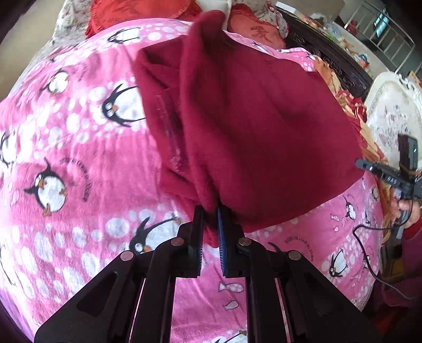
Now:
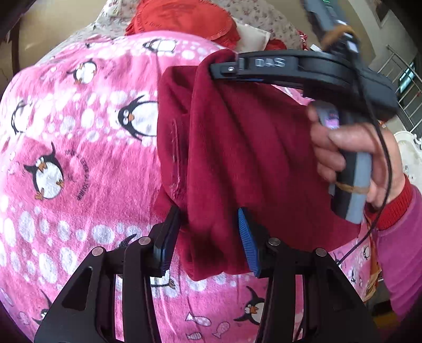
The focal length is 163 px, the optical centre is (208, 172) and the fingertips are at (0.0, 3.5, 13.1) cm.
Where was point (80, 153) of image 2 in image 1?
[74, 157]
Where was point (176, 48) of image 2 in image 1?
[141, 33]
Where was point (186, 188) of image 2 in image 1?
[188, 158]
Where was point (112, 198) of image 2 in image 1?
[117, 190]
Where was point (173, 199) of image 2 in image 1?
[177, 172]
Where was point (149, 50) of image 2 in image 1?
[114, 42]
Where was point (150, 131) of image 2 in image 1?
[137, 116]
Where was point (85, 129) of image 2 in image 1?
[73, 134]
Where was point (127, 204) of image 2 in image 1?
[133, 191]
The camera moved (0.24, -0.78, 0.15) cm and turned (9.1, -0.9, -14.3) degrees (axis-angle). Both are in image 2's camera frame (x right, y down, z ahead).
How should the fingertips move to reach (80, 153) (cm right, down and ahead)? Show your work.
In image 1: (74, 157)
Lens distortion: too large to triangulate
Depth by eye ~ 11.5 cm
Right of the camera ~ -11.9 cm
Down from the camera ~ -1.8 cm
Offset = (right, down, depth) - fingertips = (-11.9, -1.8, 11.5) - (0.0, 3.5, 13.1) = (-11.9, -5.3, -1.6) cm
Would closing now pinch that exact spot? no
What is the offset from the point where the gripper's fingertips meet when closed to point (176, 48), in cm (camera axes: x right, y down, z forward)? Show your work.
In image 1: (141, 33)
Lens distortion: too large to triangulate
Depth by eye ~ 18.4 cm
Right of the camera ~ -4.8 cm
Down from the camera ~ -18.3 cm
Offset = (right, down, depth) - fingertips = (-4.8, -18.3, 18.4) - (0.0, 3.5, 13.1) = (-4.8, -21.8, 5.3) cm
Would closing now pinch that exact spot? no
